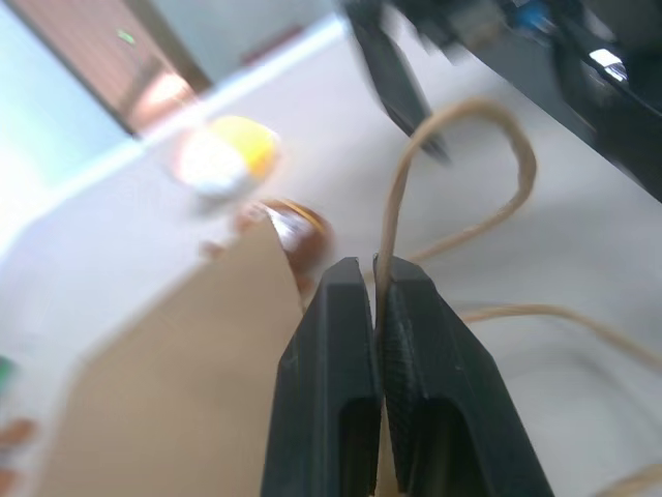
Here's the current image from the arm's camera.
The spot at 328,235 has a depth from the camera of 30.7 cm.
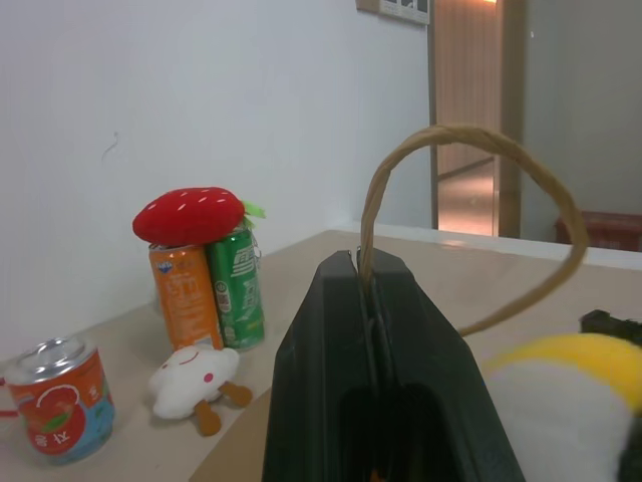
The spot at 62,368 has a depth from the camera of 31.9 cm.
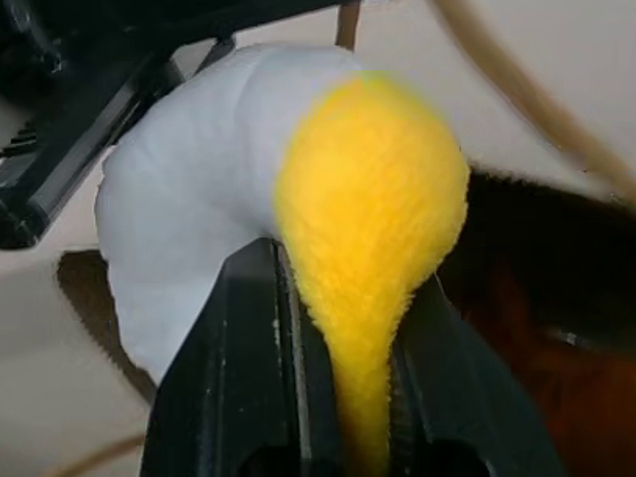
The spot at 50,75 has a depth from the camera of 11.7 cm.
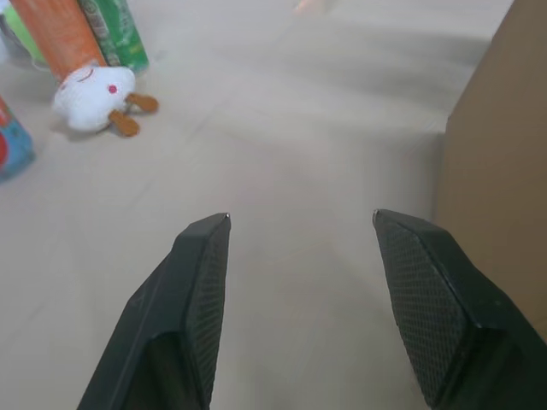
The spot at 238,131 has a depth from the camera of 31.5 cm.
